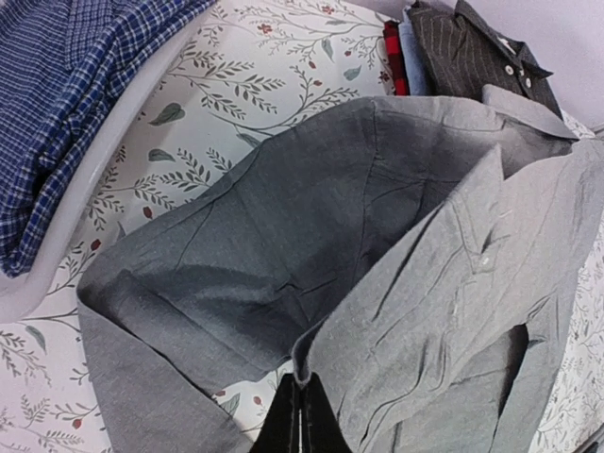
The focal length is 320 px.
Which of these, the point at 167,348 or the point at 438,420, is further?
the point at 438,420

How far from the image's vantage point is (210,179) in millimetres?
254

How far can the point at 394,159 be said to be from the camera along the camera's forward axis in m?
0.255

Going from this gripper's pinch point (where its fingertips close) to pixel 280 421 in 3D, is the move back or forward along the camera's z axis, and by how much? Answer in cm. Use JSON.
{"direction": "back", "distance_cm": 2.8}

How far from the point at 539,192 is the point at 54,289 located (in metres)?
0.414

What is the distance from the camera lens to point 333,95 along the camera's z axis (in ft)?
1.001

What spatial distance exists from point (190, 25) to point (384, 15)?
314 millimetres

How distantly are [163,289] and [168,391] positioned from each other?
82 millimetres

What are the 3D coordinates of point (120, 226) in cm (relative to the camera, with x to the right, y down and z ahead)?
(-14.0, 0.4, 22.6)

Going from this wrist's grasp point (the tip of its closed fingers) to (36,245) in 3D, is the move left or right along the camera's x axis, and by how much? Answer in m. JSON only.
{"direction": "left", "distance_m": 0.120}

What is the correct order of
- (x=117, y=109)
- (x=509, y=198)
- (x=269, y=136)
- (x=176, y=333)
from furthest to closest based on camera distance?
(x=269, y=136), (x=509, y=198), (x=176, y=333), (x=117, y=109)

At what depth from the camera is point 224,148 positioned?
0.262 meters

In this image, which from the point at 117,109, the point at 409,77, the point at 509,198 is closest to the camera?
the point at 117,109

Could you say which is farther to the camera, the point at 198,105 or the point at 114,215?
the point at 198,105

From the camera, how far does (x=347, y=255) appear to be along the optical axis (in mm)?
269

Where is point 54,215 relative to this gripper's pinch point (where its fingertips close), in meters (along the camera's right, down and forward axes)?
(-0.114, -0.055, 0.026)

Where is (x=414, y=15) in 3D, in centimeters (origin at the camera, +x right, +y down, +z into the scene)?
(11.9, -21.3, 27.1)

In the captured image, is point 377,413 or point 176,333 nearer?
point 176,333

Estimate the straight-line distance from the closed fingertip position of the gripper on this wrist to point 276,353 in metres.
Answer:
0.108

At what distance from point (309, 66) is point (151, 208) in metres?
0.206

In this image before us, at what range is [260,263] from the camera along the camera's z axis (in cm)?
25.4

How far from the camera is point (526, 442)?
0.929 feet

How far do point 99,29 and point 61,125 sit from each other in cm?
17.3

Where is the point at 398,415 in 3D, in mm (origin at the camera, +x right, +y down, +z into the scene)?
(88, 172, 241)

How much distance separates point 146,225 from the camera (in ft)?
0.715

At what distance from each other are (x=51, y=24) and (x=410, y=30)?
36.8 centimetres

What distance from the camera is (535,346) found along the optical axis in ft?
0.926
